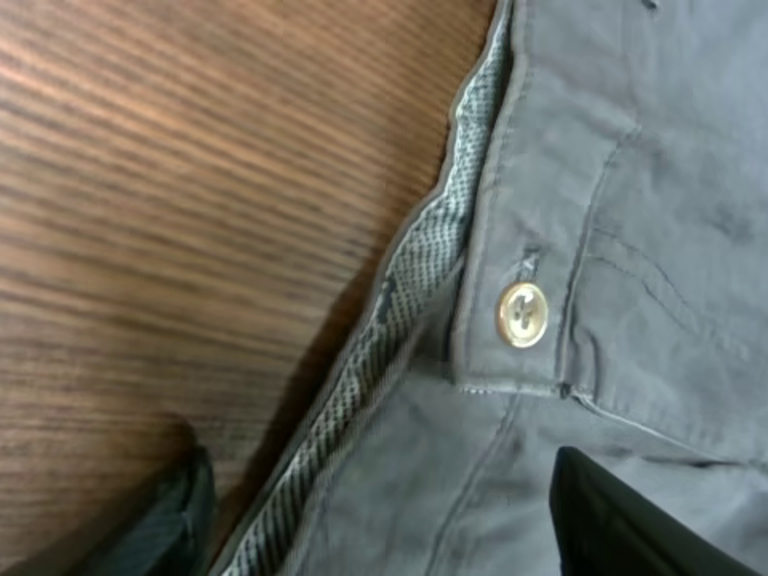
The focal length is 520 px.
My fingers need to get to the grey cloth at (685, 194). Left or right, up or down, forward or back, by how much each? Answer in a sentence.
Move the gripper 3.9 inches to the right, 1.0 inches up and 3.7 inches forward.
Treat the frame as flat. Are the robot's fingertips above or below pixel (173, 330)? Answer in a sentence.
In the frame, the robot's fingertips are below pixel (173, 330).
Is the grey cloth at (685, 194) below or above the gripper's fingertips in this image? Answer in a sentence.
In the image, the grey cloth at (685, 194) is above the gripper's fingertips.
